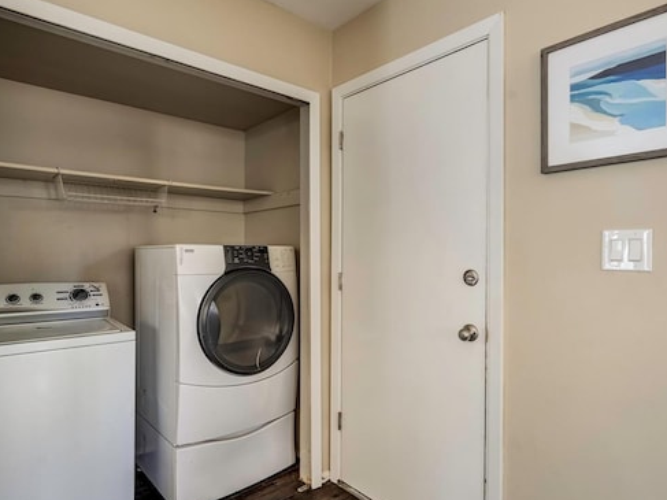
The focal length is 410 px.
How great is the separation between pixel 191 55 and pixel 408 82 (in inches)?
36.3

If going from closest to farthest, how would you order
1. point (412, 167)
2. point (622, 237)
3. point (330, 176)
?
point (622, 237) → point (412, 167) → point (330, 176)

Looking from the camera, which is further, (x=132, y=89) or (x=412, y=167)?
(x=132, y=89)

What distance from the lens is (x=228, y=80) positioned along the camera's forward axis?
188 cm

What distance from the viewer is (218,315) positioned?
6.59ft

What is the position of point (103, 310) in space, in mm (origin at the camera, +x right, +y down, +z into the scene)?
(-1188, 312, 2138)

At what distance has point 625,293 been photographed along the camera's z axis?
1210 mm

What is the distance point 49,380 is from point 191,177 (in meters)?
1.66

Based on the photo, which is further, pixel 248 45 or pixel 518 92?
pixel 248 45

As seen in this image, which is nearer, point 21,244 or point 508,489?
point 508,489

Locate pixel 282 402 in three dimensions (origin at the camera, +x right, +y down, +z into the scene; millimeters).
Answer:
(-281, 845, 2276)

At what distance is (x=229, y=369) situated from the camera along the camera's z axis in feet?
6.57

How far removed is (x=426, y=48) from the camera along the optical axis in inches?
68.4

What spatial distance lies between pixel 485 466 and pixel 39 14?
2.23 metres

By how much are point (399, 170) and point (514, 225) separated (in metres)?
0.57

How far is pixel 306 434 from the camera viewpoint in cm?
219

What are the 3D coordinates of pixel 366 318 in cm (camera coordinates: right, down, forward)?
(16, 33, 200)

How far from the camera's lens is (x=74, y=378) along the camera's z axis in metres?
1.59

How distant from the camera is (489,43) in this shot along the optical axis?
5.03ft

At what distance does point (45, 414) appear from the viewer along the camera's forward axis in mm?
1539

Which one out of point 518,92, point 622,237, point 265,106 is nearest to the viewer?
point 622,237

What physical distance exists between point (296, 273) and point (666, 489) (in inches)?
68.7

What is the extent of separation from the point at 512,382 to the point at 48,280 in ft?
7.87
